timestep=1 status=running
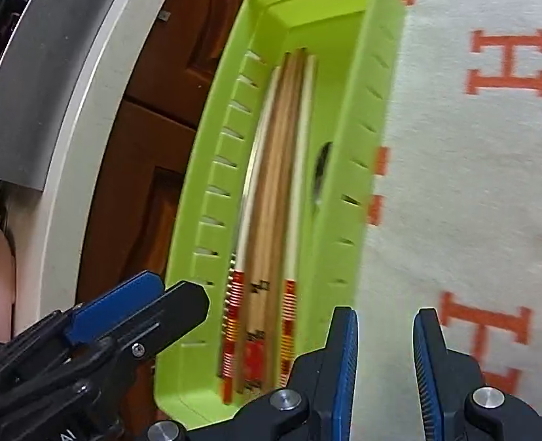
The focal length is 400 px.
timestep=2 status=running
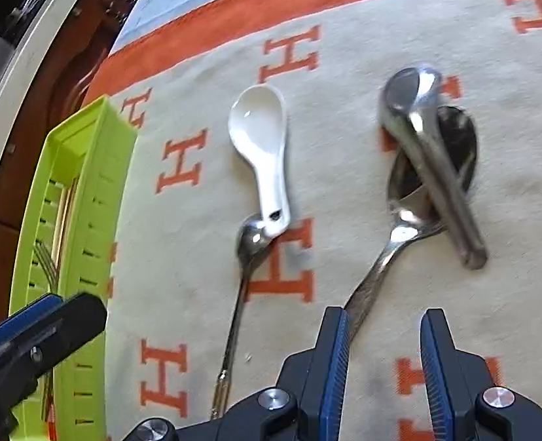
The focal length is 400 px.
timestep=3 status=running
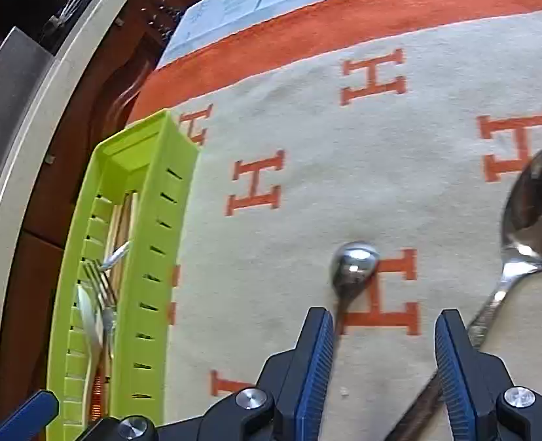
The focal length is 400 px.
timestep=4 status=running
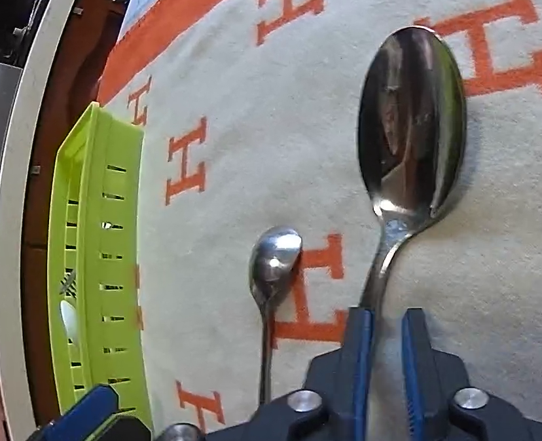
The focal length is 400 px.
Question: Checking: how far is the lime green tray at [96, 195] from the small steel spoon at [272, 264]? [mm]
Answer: 160 mm.

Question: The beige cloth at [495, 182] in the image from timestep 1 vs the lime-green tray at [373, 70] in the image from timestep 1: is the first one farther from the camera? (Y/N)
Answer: N.

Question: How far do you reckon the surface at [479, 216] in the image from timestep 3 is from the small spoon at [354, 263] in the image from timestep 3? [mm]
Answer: 70 mm.

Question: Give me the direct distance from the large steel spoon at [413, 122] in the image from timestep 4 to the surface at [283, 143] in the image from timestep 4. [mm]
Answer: 71 mm.

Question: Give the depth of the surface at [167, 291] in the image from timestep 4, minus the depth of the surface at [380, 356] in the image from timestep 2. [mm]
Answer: 67 mm.

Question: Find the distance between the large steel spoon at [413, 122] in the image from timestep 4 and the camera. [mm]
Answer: 115 mm.

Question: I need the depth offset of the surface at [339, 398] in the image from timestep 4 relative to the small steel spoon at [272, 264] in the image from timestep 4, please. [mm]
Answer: -83 mm.

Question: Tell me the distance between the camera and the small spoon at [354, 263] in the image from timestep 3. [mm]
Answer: 210 mm.

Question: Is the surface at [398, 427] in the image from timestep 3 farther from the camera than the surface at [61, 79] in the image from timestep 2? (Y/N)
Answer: N.

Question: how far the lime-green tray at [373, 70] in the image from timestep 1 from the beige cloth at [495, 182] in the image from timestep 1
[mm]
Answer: 88 mm.

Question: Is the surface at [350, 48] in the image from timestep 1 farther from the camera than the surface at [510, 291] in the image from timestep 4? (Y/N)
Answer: Y.

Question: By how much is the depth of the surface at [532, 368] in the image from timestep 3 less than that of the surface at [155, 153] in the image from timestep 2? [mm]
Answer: 177 mm.

